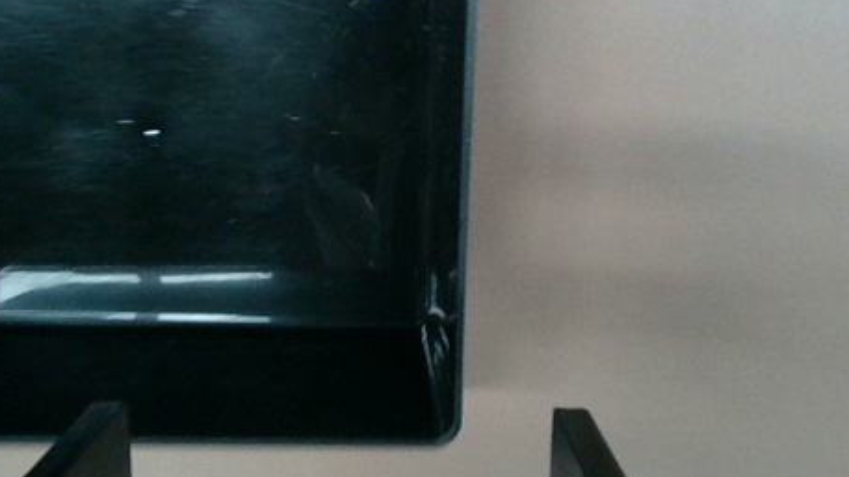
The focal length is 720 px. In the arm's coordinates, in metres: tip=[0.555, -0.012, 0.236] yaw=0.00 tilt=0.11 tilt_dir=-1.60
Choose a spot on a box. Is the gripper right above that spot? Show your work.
Box: at (132, 132)
Spot straight below the gripper: (371, 180)
Error right in the picture ~ -0.127 m
Error up in the picture ~ 0.028 m
Picture right, in the arm's axes = (cos(yaw), sin(yaw)) = (cos(0.00), sin(0.00)) = (1.000, 0.000)
Picture up, in the arm's axes = (-sin(yaw), cos(yaw)) = (0.000, 1.000)
Move = error right * picture right + error up * picture up = -0.127 * (1.000, 0.000) + 0.028 * (0.000, 1.000) = (-0.127, 0.028) m
Target = tip + move = (0.555, -0.012) + (-0.127, 0.028) = (0.428, 0.016) m
Length of the move = sqrt((-0.127)**2 + 0.028**2) = 0.130 m
Lined up (within 0.02 m)? 0.130 >= 0.02, so no
